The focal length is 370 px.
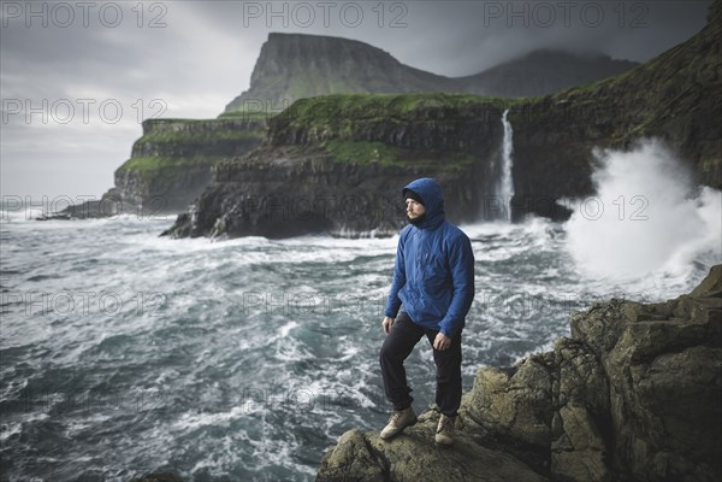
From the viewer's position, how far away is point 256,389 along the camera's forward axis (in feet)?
39.8

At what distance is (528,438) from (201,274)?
26.1 meters

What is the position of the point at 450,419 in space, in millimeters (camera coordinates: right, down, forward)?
(1232, 2455, 5141)

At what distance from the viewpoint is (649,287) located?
18.0 meters

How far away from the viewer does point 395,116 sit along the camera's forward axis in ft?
164

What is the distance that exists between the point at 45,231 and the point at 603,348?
76.5 m

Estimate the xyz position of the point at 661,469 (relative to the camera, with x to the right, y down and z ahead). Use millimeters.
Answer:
(3313, 2516, 4129)

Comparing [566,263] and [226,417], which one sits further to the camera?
[566,263]

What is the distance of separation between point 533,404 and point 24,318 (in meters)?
23.7

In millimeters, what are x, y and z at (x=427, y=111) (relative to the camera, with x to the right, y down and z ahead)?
(8635, -16726, 48375)

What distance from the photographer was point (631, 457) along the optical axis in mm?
4520

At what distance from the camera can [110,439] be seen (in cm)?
999

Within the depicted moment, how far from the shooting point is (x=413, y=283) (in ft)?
17.0

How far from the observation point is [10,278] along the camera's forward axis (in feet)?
92.4

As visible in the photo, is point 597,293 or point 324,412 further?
point 597,293

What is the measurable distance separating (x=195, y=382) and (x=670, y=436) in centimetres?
1272

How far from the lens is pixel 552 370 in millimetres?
5930

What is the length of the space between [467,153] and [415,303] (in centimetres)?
4580

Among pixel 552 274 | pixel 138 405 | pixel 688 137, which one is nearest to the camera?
pixel 138 405

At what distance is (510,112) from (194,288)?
4158 cm

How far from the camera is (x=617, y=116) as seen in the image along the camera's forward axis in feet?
128

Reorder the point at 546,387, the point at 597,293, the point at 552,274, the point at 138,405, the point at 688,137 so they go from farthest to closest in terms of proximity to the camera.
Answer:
1. the point at 688,137
2. the point at 552,274
3. the point at 597,293
4. the point at 138,405
5. the point at 546,387

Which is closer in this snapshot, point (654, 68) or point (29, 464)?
point (29, 464)
